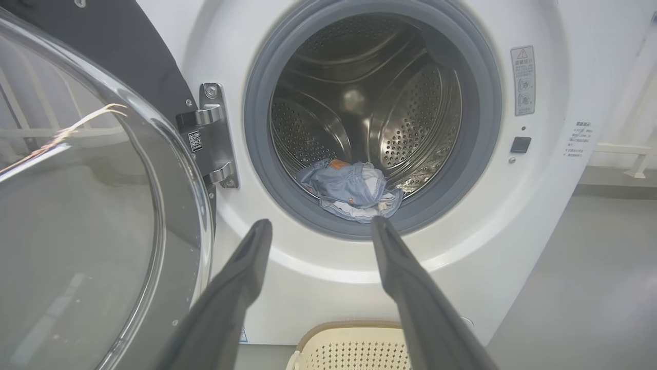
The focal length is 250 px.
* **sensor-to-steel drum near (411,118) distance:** 67.1cm.
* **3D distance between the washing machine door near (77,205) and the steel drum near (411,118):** 67.8cm.
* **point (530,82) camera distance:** 29.9cm.
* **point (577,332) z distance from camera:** 59.6cm.
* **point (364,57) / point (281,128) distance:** 28.9cm.
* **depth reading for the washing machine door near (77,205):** 17.0cm.
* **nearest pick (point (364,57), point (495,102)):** Point (495,102).
